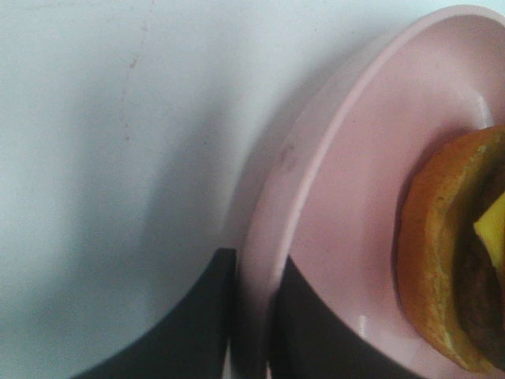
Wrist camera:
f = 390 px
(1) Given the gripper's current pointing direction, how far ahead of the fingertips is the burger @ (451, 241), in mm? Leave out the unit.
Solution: 19
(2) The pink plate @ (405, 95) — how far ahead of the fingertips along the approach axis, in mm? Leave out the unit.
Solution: 49
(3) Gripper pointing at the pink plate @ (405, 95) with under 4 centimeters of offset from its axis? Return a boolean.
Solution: False
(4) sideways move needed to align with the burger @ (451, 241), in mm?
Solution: 70 right
